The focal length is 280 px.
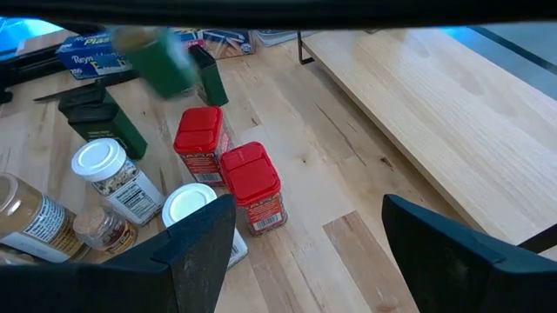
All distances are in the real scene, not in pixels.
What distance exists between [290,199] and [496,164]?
0.222m

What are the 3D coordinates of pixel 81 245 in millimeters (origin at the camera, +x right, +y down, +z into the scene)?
(-223, 96, 307)

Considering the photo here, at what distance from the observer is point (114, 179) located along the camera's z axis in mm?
268

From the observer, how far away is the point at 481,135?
316 millimetres

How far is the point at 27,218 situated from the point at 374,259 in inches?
12.91

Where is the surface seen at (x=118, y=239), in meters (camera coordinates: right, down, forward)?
(-0.177, 0.087, 0.300)

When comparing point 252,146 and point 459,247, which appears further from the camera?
point 252,146

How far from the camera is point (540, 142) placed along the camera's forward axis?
30.3cm

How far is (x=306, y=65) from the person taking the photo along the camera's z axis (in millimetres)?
492

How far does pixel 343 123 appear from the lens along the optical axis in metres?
0.403

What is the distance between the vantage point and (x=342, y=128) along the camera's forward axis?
39.8 centimetres

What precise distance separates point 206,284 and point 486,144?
0.337 m

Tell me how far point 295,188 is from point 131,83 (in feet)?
1.236

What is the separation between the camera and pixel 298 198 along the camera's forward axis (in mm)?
338

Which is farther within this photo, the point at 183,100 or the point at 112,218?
the point at 183,100

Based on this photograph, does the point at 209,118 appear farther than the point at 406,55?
No

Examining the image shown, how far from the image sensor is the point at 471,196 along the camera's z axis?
0.273 m

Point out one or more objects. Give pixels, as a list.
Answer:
- jar [161, 59]
